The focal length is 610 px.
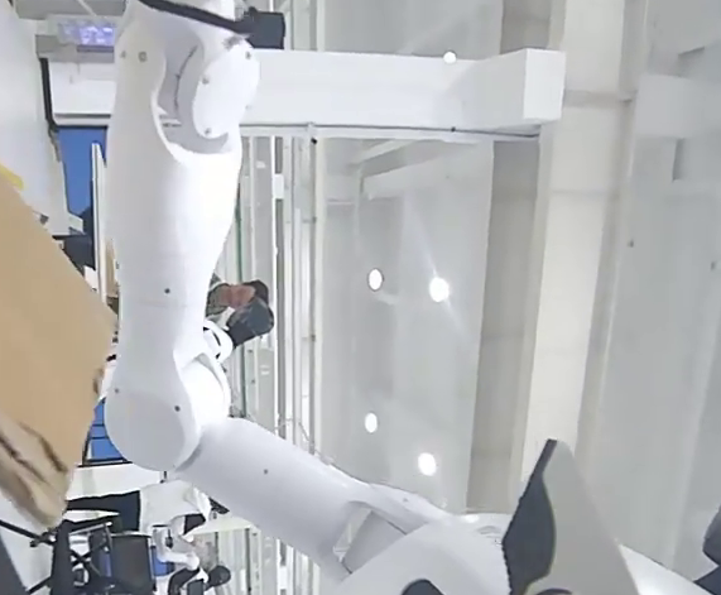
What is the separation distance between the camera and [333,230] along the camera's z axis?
369.94 inches

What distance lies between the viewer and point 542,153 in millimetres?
7803

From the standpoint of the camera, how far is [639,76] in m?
8.03

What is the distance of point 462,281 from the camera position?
8.45 metres

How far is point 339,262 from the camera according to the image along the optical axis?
929.5 cm

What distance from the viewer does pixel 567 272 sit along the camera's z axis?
815.0 centimetres

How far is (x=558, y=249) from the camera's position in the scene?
8.08 meters

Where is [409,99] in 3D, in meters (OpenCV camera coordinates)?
(0.513, -2.185, 7.508)

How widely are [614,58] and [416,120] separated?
2369mm

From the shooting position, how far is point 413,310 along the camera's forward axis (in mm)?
8776

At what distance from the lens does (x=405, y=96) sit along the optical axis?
7.48 metres

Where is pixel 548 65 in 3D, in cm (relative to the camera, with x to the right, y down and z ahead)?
(197.6, -245.4, 746.7)

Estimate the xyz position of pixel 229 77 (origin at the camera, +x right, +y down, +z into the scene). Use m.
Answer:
(-0.097, -0.159, 0.467)

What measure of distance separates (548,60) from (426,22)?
178.0 cm
